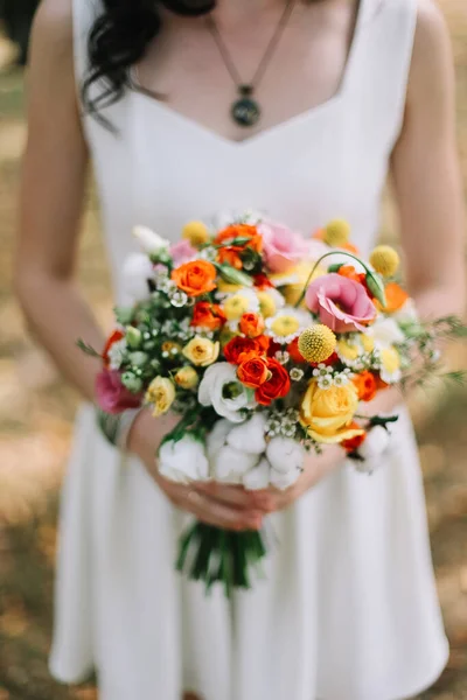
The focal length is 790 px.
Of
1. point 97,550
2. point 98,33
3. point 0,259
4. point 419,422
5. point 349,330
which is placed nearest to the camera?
point 349,330

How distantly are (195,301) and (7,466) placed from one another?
2.41m

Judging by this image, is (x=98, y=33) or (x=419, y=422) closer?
(x=98, y=33)

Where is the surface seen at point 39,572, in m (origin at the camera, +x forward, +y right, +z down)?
(2.73, -0.68, 0.77)

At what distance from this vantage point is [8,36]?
738 cm

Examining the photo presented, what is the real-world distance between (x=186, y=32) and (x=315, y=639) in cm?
114

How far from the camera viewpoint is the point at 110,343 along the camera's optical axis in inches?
42.5

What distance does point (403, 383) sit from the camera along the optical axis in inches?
43.6

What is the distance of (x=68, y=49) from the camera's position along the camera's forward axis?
49.5 inches

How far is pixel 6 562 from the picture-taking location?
277 centimetres

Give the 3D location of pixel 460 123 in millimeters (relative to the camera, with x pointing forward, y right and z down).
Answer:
(6000, 1733, -1733)

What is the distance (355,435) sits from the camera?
985 mm

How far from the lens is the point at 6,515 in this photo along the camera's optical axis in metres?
2.94

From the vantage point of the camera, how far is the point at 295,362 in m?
0.96

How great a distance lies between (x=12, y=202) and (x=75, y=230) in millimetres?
4120

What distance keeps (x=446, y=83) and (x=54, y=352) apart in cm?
81

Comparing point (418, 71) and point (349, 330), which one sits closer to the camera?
point (349, 330)

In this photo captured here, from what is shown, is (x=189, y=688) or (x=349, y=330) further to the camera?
(x=189, y=688)

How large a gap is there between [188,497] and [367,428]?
31 centimetres

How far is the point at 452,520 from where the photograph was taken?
296 cm

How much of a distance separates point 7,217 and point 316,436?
454 cm

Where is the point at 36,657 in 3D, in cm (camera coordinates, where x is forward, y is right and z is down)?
(246, -61, 96)

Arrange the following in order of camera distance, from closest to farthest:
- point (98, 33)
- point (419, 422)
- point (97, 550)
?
point (98, 33)
point (97, 550)
point (419, 422)
